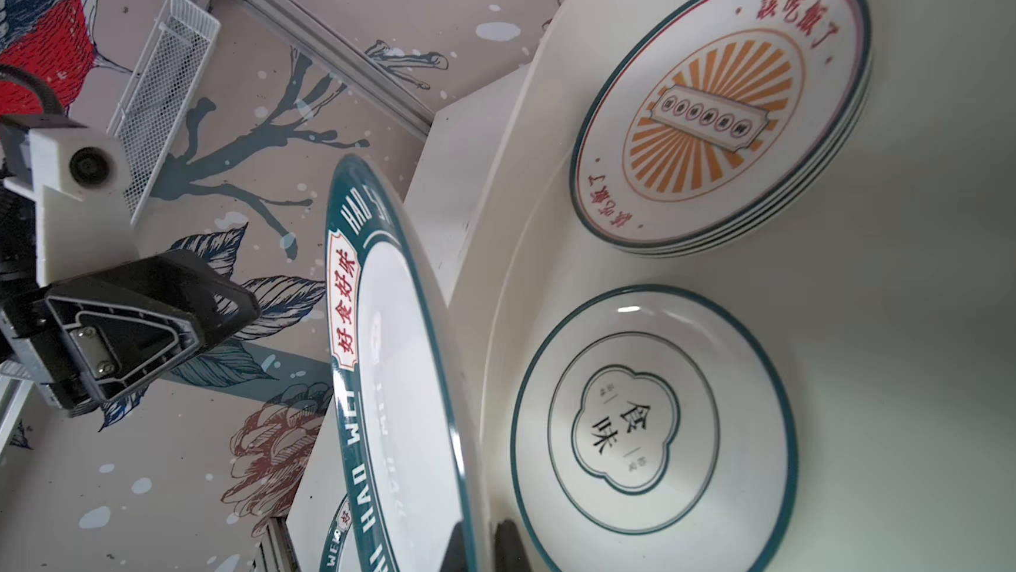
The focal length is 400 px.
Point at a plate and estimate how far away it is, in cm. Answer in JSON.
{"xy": [653, 438], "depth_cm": 23.8}
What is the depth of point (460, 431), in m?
0.08
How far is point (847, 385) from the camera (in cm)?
18.4
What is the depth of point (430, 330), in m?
0.09
